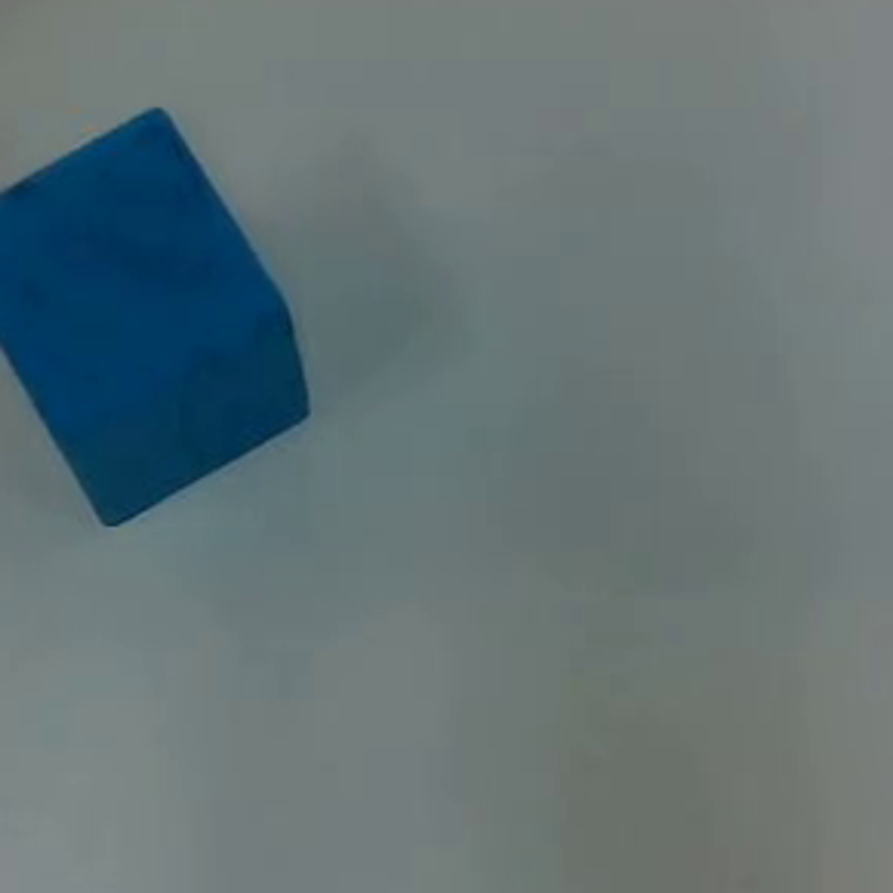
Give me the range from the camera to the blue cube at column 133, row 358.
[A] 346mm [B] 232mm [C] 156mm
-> A
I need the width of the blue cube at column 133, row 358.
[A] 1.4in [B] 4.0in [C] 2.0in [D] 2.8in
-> C
